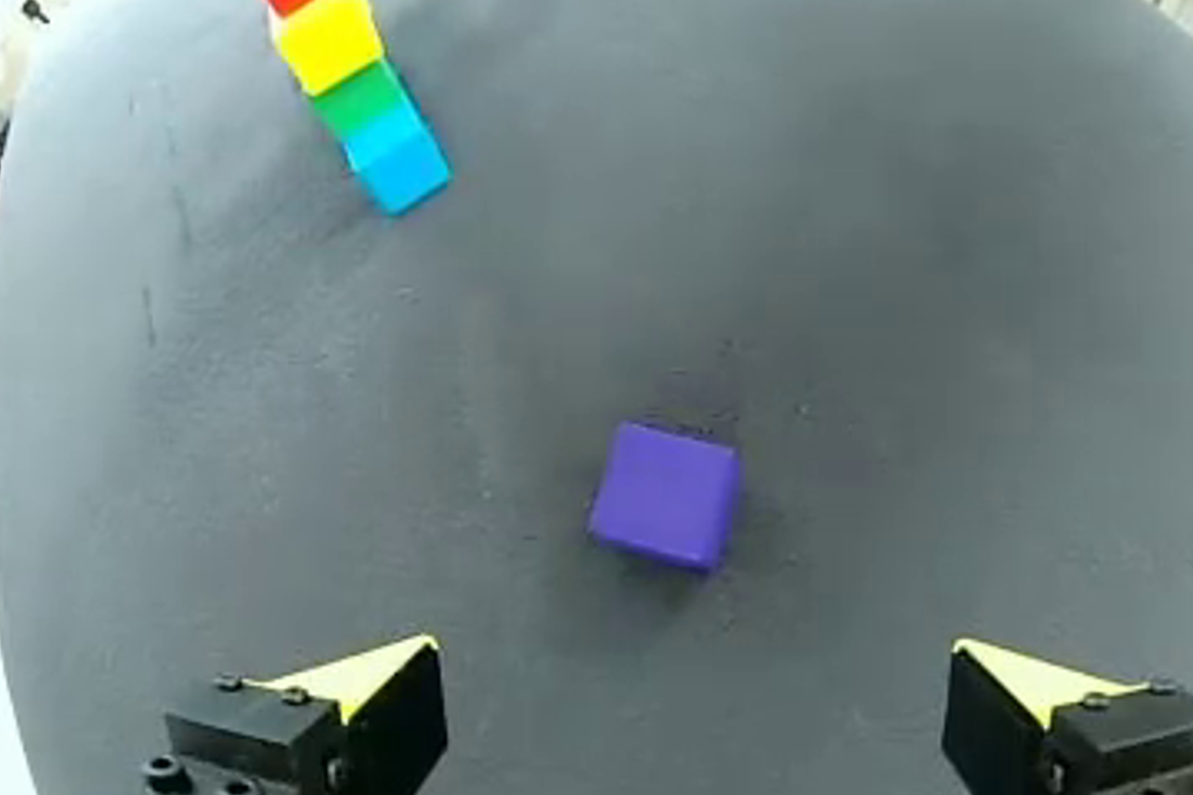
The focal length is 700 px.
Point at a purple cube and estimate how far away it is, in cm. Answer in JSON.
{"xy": [671, 488], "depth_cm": 17.3}
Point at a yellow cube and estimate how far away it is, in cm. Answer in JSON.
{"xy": [323, 41], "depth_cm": 18.5}
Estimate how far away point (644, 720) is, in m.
0.18
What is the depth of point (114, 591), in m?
0.21
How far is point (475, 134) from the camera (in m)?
0.26
